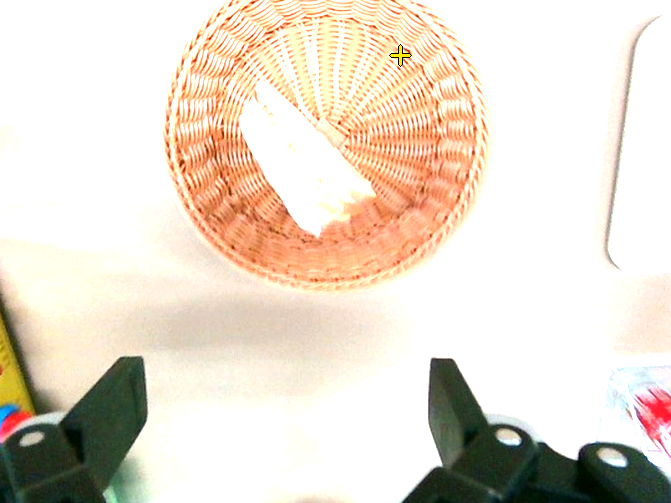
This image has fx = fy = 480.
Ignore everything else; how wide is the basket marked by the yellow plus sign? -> It measures about 29.0 cm.
